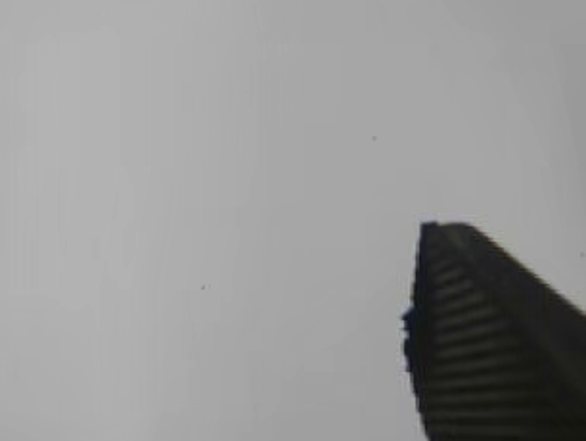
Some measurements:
The camera sees the spot at column 225, row 411 at a depth of 35 centimeters.
The distance from the camera to the spot at column 338, row 79 is 43 centimeters.
The 3D distance between the spot at column 157, row 411 and the spot at column 540, row 288 comes to 26 centimeters.
As for the spot at column 259, row 204 and the spot at column 540, row 288, the farther away is the spot at column 259, row 204.
Looking through the camera, the spot at column 322, row 271 is about 38 centimeters away.
From where the picture was taken, the spot at column 157, row 411 is about 35 centimeters away.
From the viewpoint of this photo, the spot at column 403, row 269 is 39 centimeters away.
